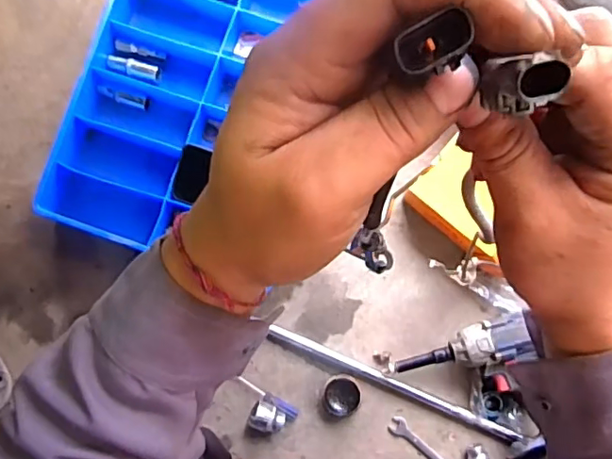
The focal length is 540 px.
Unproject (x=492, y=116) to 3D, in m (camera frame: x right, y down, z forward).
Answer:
(0.072, -0.042, 0.219)

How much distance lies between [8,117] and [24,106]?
3.1 cm

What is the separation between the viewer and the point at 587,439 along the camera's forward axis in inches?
10.66

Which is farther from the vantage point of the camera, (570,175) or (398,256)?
(398,256)

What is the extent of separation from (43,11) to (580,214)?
2.868 feet

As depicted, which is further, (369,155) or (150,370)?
(150,370)

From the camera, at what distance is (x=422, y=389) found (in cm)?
75.6

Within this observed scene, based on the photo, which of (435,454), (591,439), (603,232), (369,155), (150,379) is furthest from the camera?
(435,454)

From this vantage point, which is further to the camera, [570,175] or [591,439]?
[591,439]

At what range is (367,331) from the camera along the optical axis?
0.777 m

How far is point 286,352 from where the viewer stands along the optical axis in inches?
30.28

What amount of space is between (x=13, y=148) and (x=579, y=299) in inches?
32.80

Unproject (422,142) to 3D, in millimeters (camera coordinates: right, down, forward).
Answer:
(36, -25, 171)

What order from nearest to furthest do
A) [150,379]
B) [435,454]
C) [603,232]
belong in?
1. [603,232]
2. [150,379]
3. [435,454]

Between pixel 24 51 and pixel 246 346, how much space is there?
2.535ft

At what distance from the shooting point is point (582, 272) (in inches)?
9.02

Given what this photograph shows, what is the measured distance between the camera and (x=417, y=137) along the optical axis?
169 millimetres

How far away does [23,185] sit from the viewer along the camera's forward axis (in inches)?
32.32

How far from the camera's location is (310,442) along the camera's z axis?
0.750 m

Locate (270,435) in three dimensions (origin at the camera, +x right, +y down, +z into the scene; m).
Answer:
(-0.053, 0.304, 0.756)

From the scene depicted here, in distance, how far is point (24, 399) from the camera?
263mm

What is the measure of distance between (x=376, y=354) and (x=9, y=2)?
2.512ft
